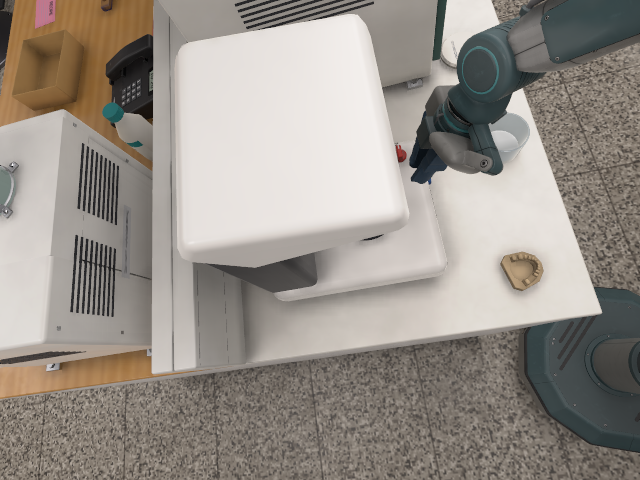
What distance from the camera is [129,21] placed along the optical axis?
1155mm

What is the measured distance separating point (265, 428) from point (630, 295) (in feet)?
4.817

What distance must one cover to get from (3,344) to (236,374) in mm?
1238

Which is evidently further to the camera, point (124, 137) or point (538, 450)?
point (538, 450)

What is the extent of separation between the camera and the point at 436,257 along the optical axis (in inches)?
27.06

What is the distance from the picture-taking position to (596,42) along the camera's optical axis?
31.5 cm

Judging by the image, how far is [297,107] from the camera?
42.9cm

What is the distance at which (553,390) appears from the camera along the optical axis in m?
1.262

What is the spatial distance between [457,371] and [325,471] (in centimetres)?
66.1

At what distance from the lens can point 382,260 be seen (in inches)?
27.83

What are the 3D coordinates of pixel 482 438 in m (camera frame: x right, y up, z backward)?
(0.614, -0.750, -1.431)

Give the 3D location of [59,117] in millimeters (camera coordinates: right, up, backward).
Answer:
(-448, 211, -652)

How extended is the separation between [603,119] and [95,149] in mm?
1949

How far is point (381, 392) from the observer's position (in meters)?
1.550

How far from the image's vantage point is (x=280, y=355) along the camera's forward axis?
0.779m

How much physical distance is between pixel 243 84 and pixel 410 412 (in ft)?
4.738

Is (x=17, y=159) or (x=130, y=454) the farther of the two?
(x=130, y=454)

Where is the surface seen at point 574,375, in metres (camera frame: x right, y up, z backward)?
(0.842, -0.448, -1.255)

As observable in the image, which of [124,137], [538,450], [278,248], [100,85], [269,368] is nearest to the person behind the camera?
[278,248]

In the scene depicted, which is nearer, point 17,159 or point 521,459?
point 17,159

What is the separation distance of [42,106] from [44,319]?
0.873 metres

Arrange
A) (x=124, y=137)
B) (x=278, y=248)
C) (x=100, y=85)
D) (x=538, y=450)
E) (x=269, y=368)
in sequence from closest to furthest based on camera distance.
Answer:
(x=278, y=248) < (x=124, y=137) < (x=100, y=85) < (x=538, y=450) < (x=269, y=368)

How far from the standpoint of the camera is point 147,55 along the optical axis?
39.09 inches
